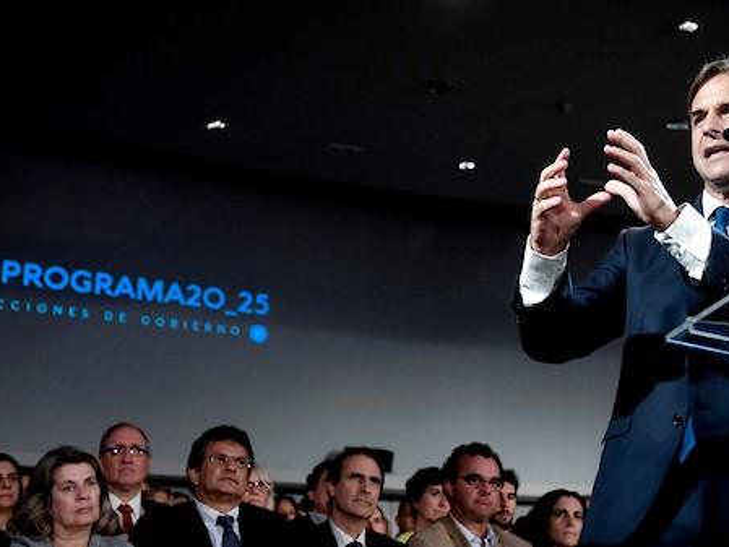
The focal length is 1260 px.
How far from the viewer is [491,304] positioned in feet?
34.3

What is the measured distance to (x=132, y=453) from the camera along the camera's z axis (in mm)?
5642

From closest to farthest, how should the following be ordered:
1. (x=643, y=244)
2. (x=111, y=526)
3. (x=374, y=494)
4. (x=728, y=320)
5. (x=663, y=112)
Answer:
(x=728, y=320), (x=643, y=244), (x=111, y=526), (x=374, y=494), (x=663, y=112)

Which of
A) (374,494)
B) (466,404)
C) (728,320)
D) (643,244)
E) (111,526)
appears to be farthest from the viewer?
(466,404)

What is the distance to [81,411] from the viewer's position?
892cm

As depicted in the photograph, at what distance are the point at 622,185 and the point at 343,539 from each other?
13.4 feet

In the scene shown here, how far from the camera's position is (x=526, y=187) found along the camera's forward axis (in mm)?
9860

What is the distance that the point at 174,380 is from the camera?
9299mm

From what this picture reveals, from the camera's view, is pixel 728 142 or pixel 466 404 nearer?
pixel 728 142

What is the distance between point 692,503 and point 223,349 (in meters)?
8.11

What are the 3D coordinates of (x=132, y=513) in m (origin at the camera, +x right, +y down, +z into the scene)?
(-1.03, 1.06, 5.60)

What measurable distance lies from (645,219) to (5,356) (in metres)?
7.79

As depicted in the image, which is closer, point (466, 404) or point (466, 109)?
point (466, 109)

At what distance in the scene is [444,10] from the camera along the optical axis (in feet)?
22.9

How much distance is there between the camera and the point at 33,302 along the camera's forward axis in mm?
9006

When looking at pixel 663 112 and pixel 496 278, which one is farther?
pixel 496 278

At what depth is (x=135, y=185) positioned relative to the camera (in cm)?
955

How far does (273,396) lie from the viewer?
9.57 metres

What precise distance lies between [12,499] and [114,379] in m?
3.52

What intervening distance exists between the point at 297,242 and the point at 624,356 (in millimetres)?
8349

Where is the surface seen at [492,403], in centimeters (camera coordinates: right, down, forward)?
(103, 105, 1016)

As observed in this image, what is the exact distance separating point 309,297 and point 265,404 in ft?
3.10

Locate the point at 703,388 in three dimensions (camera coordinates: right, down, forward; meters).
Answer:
(0.43, 0.15, 1.59)
